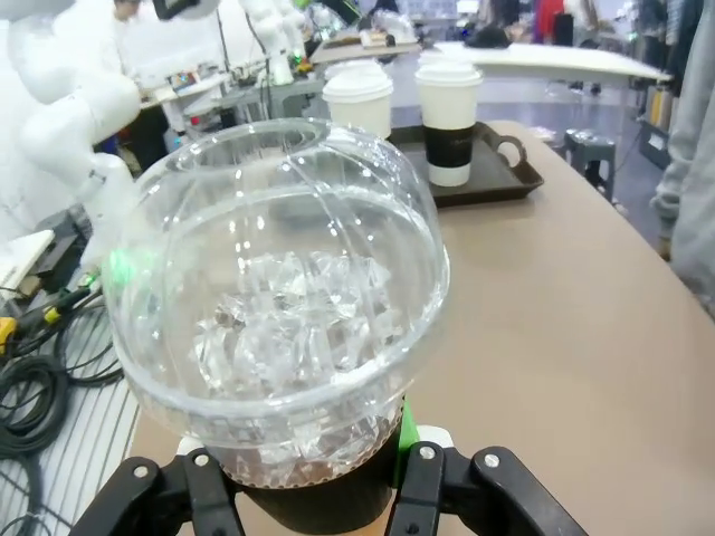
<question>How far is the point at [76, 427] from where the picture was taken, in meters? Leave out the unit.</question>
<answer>0.475</answer>
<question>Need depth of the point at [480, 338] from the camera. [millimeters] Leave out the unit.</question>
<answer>356</answer>
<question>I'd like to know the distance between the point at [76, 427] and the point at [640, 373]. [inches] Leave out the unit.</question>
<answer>28.2</answer>
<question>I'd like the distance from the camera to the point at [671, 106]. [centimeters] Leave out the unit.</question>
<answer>211.5</answer>
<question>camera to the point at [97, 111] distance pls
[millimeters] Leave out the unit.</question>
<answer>553</answer>
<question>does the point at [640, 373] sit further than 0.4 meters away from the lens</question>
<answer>Nope</answer>
